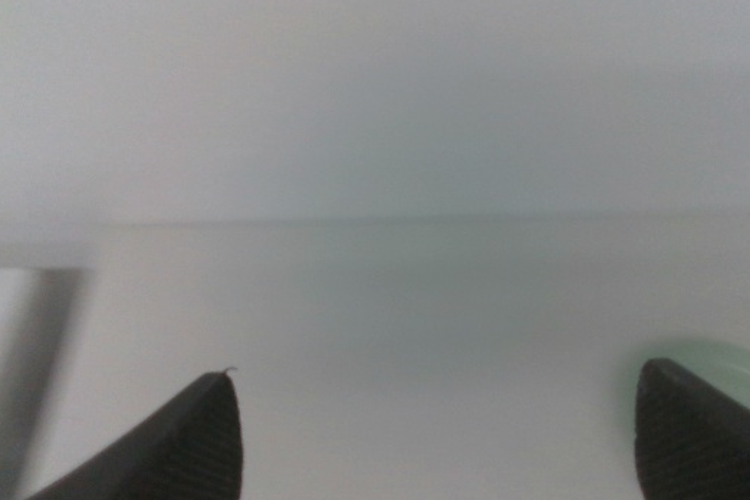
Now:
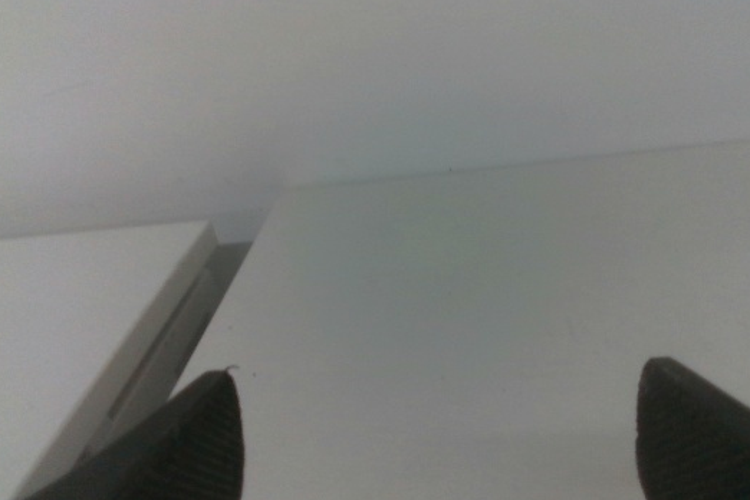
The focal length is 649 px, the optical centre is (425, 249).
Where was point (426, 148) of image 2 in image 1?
[265, 199]
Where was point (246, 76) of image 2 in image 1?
[78, 127]
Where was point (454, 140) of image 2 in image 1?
[292, 193]
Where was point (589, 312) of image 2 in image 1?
[395, 408]
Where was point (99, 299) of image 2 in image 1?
out of view
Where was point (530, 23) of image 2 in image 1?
[366, 108]
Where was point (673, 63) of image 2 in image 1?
[487, 150]
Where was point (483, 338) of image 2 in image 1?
[307, 435]
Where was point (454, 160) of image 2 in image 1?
[292, 209]
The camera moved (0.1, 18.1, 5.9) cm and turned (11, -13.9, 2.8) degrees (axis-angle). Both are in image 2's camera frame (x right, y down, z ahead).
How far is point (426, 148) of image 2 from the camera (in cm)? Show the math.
Match in image 1: (265, 199)
Lens distortion: small
Without the rotation = (265, 199) rotated by (-11, 13.9, -2.8) degrees = (426, 328)
Parallax in y = 328 − 148 = 180 px
Pixels from centre = 328 − 249 = 79 px
Depth = (focal length × move down − pixels from centre × move ahead) ÷ parallax = (649 × 18.1 − 79 × 5.9) ÷ 180 = (11746.9 − 466.1) ÷ 180 = 11280.8 ÷ 180 = 62.7 cm
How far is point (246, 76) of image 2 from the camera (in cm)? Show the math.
Match in image 1: (78, 127)
Lens distortion: small
Without the rotation = (78, 127) rotated by (-11, 13.9, -2.8) degrees = (262, 270)
Parallax in y = 270 − 76 = 194 px
Pixels from centre = 270 − 249 = 21 px
Depth = (focal length × move down − pixels from centre × move ahead) ÷ parallax = (649 × 18.1 − 21 × 5.9) ÷ 194 = (11746.9 − 123.9) ÷ 194 = 11623 ÷ 194 = 59.9 cm
